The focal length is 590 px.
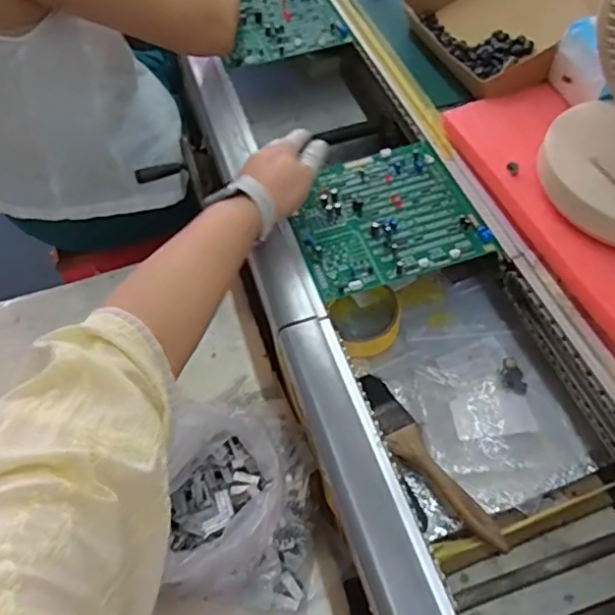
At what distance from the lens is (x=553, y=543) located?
515 mm

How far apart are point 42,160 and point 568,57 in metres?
0.671

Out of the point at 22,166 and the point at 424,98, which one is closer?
the point at 424,98

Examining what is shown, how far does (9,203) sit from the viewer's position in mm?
830

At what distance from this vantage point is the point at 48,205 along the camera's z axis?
83.7cm

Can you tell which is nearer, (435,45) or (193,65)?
(435,45)

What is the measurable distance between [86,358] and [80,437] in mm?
54

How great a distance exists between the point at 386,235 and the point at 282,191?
122mm

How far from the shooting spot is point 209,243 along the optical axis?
1.596ft

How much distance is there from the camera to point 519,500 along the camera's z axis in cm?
52.2

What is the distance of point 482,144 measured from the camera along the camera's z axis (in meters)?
0.610

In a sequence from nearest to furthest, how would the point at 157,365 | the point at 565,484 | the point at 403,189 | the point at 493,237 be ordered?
the point at 157,365, the point at 565,484, the point at 493,237, the point at 403,189

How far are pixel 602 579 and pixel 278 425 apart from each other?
338 mm

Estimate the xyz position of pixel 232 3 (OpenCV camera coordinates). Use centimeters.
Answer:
(-9.2, -37.2, 71.7)

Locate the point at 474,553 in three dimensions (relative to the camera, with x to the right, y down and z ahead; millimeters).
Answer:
(144, 211, 504)

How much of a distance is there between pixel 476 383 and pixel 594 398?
122 mm

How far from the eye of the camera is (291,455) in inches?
25.07

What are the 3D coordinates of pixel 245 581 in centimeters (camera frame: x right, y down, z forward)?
(-6.2, 27.5, 58.9)

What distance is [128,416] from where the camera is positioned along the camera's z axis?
32.9 cm

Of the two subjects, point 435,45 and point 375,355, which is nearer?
point 375,355

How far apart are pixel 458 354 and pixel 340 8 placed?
54.7 centimetres

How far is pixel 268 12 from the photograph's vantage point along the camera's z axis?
0.868m

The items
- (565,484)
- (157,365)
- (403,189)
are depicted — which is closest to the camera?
(157,365)
